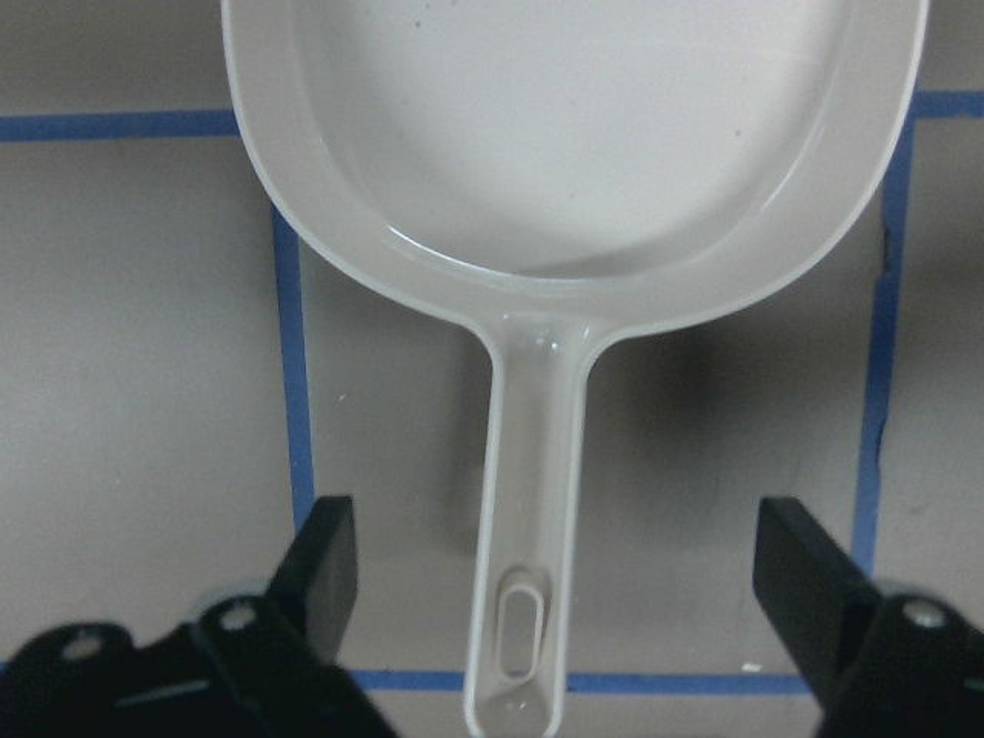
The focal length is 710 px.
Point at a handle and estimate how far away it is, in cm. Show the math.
Location: (541, 357)
Opposite edges: (480, 525), (574, 531)
Size in pixels = sqrt((574 - 480)^2 + (531 - 525)^2) = 94 px
True size ≈ 3.2 cm
Depth = focal length * true size / size in pixels = 710 * 3.2 / 94 = 24.2 cm
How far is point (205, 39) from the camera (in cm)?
28.1
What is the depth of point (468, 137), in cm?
26.6
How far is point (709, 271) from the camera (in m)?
0.26
